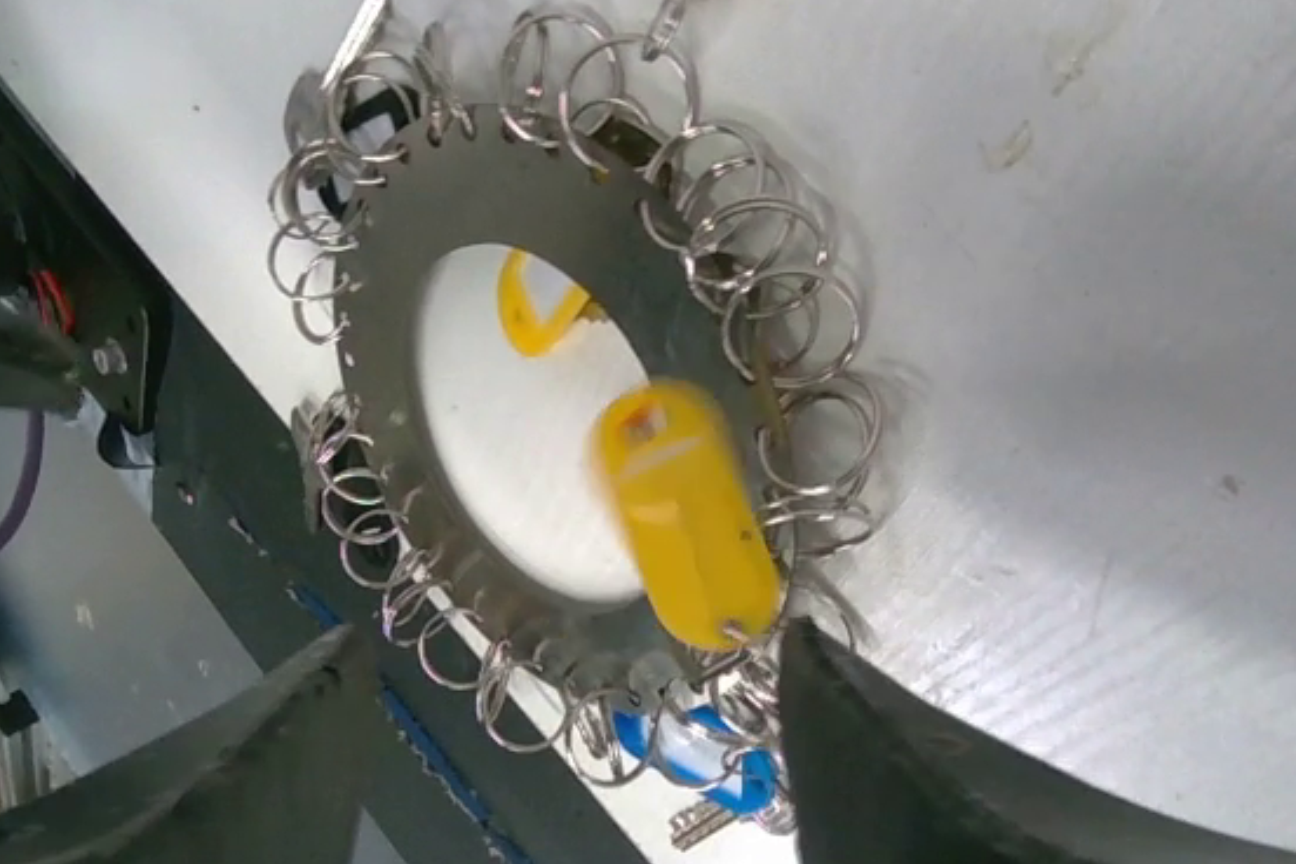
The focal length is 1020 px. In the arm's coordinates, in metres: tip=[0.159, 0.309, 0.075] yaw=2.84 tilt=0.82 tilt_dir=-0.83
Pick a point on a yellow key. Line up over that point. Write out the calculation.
Yellow key: at (667, 466)
Going straight down, the gripper lands at: (783, 511)
Gap right in the image: about -0.018 m
Gap up in the image: about 0.008 m
Image right, in the arm's axes = (cos(yaw), sin(yaw)) = (cos(2.84), sin(2.84)) = (-0.955, 0.297)
Image up, in the arm's axes = (-sin(yaw), cos(yaw)) = (-0.297, -0.955)
Move = gap right * image right + gap up * image up = -0.018 * (-0.955, 0.297) + 0.008 * (-0.297, -0.955) = (0.015, -0.013) m
New position = tip + move = (0.159, 0.309) + (0.015, -0.013) = (0.174, 0.296) m
Distance to move = sqrt(0.015^2 + (-0.013)^2) = 0.01985 m
Lined up before moving (within 0.02 m)? 0.01985 < 0.02, so yes
